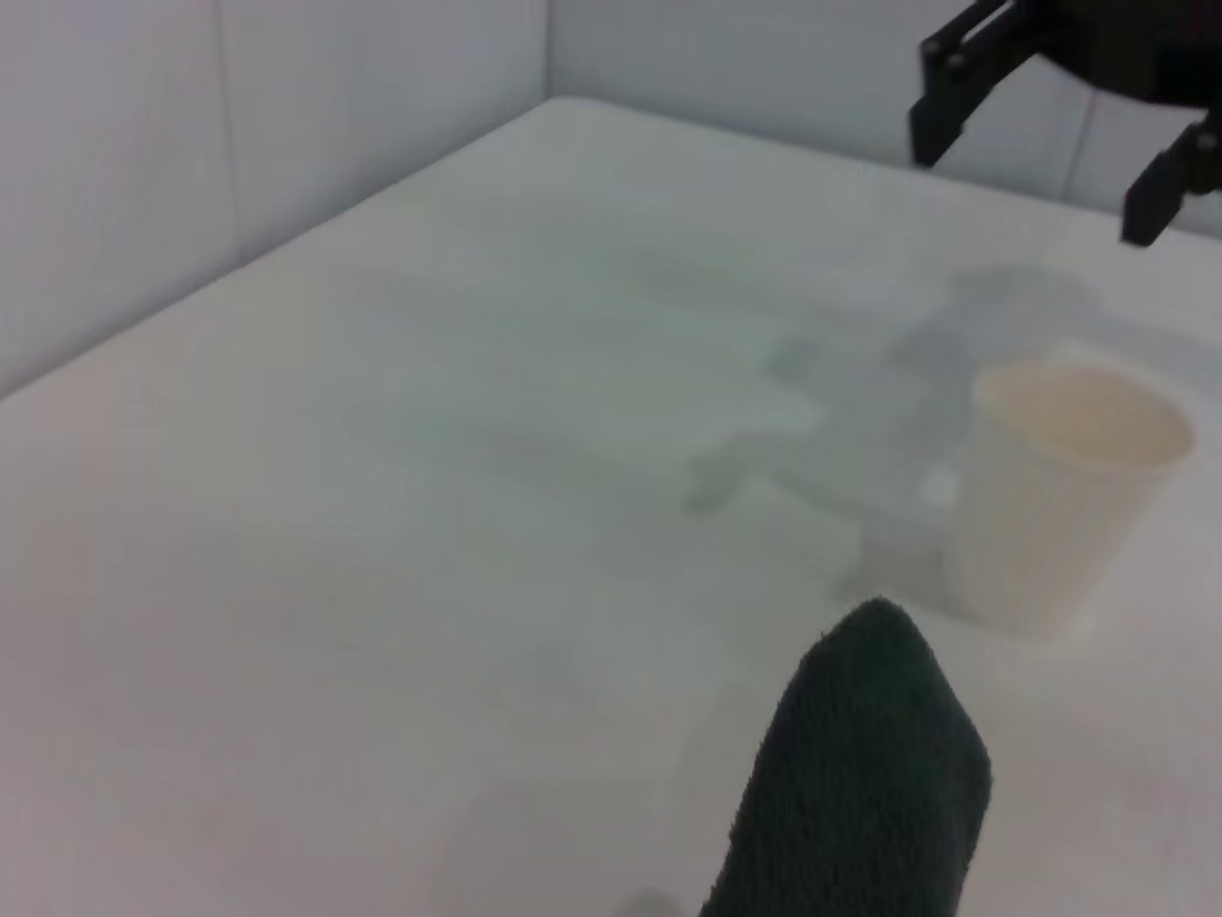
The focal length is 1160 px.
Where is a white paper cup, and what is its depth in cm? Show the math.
Position in the image: (1051, 491)
Opposite edges: (1047, 630), (1092, 366)
Size in pixels = sqrt((1092 - 1047)^2 + (630 - 366)^2) = 268 px
Real size ≈ 9.6 cm
Depth = focal length * real size / size in pixels = 1160 * 9.6 / 268 = 41.6 cm
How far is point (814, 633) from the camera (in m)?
0.402
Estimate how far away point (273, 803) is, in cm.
31.9
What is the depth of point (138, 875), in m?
0.296
